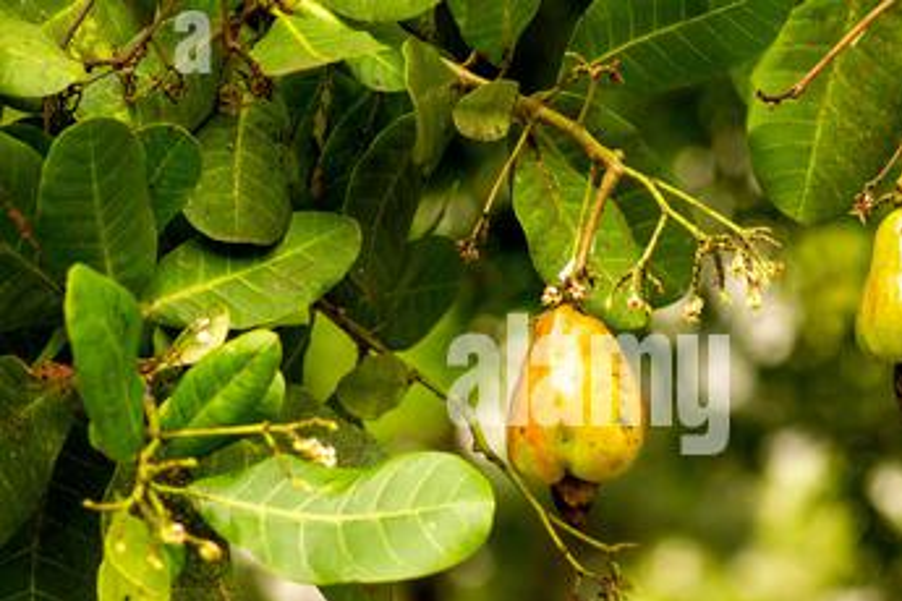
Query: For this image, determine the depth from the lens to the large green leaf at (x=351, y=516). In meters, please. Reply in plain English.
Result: 1.24 meters, roughly.
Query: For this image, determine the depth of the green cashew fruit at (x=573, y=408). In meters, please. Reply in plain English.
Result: 1.29 meters, roughly.
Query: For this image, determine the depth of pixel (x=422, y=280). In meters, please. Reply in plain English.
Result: 1.54 meters, roughly.
